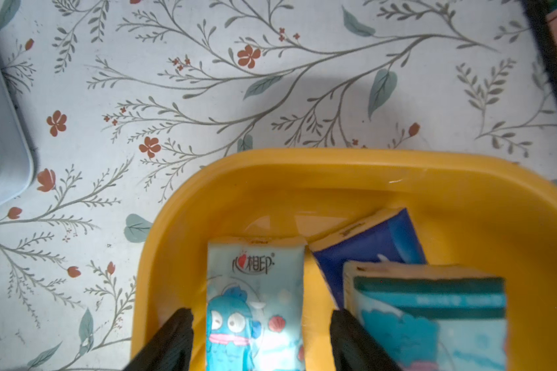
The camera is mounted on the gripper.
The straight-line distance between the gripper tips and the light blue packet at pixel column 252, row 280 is 1.7 cm.
